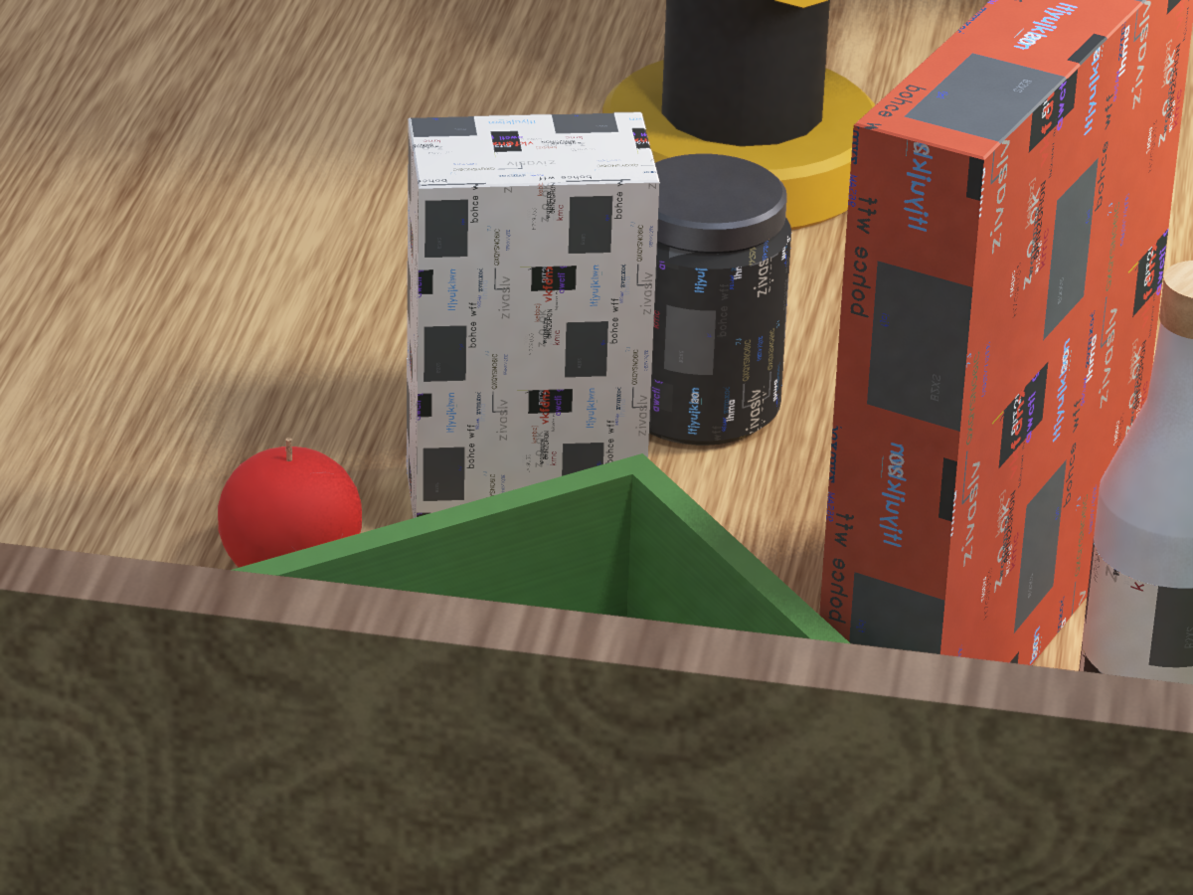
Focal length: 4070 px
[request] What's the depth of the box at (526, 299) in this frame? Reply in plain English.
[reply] The distance from the camera to the box at (526, 299) is 5.6 ft.
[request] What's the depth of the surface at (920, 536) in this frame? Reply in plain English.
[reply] The distance from the camera to the surface at (920, 536) is 5.1 ft.
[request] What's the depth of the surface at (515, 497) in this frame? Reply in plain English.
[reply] The distance from the camera to the surface at (515, 497) is 5.4 ft.
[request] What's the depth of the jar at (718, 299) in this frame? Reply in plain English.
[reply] The distance from the camera to the jar at (718, 299) is 5.8 ft.
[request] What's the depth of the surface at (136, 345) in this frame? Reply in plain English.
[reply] The distance from the camera to the surface at (136, 345) is 6.2 ft.
